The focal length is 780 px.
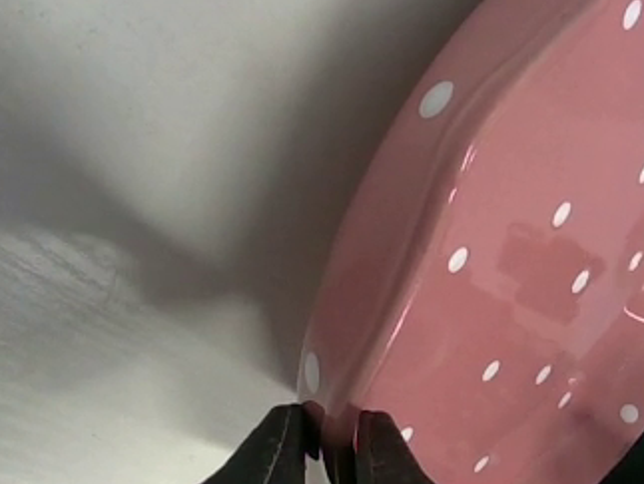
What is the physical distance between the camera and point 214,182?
14.2cm

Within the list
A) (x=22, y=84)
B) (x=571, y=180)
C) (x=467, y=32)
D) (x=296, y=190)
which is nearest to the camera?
(x=22, y=84)

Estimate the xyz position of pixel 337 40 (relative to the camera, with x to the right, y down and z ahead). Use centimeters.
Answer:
(0.3, -3.4, 13.8)

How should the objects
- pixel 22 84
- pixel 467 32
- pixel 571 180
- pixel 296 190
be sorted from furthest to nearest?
pixel 571 180 > pixel 296 190 > pixel 467 32 > pixel 22 84

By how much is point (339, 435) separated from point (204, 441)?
0.230 ft

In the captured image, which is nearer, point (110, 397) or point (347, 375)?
point (347, 375)

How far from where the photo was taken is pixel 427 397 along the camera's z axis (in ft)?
0.628

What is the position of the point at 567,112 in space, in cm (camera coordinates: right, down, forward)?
(5.4, -2.8, 17.3)

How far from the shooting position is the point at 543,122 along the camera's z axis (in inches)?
6.70

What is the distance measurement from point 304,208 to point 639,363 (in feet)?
0.483

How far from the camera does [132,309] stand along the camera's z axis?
5.89 inches

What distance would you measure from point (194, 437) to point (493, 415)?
0.087 m

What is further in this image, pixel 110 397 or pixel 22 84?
pixel 110 397

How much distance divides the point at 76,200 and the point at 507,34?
73 mm

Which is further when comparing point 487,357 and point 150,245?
point 487,357

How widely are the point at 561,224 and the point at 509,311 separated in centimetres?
2.6

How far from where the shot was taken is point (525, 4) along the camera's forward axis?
12.6cm

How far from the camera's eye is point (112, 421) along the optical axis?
0.167 m

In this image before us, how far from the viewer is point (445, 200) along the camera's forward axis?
0.395 feet

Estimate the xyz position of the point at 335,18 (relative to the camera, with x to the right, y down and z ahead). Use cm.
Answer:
(0.2, -3.7, 13.4)

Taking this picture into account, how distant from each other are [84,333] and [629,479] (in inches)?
9.88

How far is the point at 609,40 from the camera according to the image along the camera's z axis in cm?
16.5

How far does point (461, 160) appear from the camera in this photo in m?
0.119
